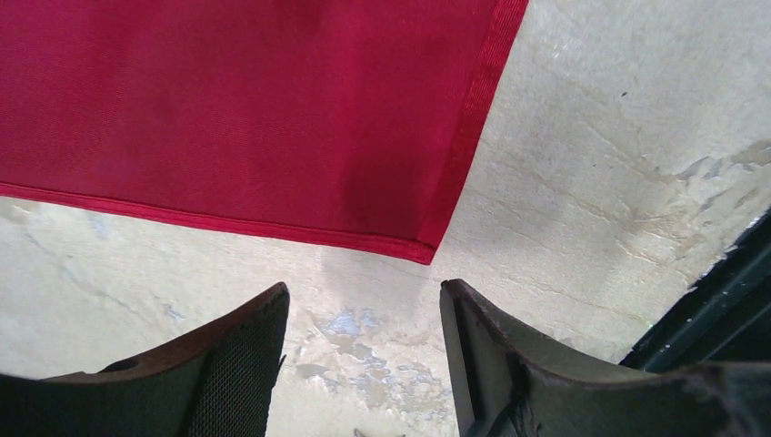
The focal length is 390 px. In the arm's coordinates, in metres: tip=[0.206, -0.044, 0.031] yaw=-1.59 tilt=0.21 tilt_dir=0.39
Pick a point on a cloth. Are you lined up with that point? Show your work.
Cloth: pixel (255, 117)
Where the gripper would land: (377, 249)
Offset right in the image: about -0.041 m
Offset up in the image: about 0.057 m
Image right, in the arm's axes = (cos(yaw), sin(yaw)) = (cos(-1.59), sin(-1.59)) = (-0.019, -1.000)
Image up, in the arm's axes = (-sin(yaw), cos(yaw)) = (1.000, -0.019)
Move = offset right * image right + offset up * image up = -0.041 * (-0.019, -1.000) + 0.057 * (1.000, -0.019) = (0.058, 0.040) m
Target = tip + move = (0.206, -0.044) + (0.058, 0.040) = (0.264, -0.004) m
Distance to move = sqrt(0.058^2 + 0.040^2) = 0.070 m
Lined up (within 0.02 m)? 0.070 >= 0.02, so no
